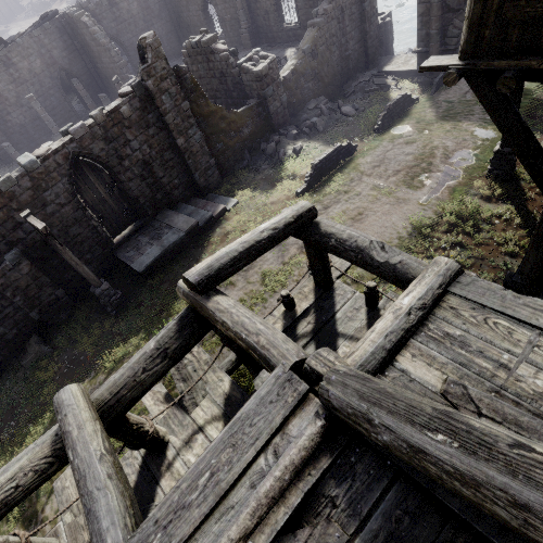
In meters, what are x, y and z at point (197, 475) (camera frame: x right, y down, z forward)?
(-0.67, 1.78, 3.15)

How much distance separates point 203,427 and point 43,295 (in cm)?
980

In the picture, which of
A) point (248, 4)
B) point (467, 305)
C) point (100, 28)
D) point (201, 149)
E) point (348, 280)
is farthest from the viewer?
point (248, 4)

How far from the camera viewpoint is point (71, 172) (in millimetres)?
11942

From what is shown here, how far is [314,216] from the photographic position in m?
5.87

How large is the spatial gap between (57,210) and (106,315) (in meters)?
4.33

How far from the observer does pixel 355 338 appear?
7.19 meters

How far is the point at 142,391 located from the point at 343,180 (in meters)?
12.0

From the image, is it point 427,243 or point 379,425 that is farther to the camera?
point 427,243

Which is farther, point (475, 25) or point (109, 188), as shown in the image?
point (109, 188)

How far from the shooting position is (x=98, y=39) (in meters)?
23.3

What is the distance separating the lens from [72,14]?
75.7ft

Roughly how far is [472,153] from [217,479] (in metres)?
15.0

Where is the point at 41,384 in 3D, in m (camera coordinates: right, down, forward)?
(-7.90, 3.87, 11.62)

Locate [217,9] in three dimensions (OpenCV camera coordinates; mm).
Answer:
(-4459, -21675, 26956)

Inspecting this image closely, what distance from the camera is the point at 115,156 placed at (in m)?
12.9

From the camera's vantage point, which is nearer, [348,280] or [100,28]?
[348,280]

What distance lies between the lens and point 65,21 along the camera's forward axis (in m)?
24.6

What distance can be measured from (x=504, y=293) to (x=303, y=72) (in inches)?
729

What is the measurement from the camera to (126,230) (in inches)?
583

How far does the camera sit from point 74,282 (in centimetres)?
1355

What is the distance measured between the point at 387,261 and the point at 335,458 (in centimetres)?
289

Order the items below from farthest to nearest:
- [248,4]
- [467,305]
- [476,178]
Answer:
1. [248,4]
2. [476,178]
3. [467,305]
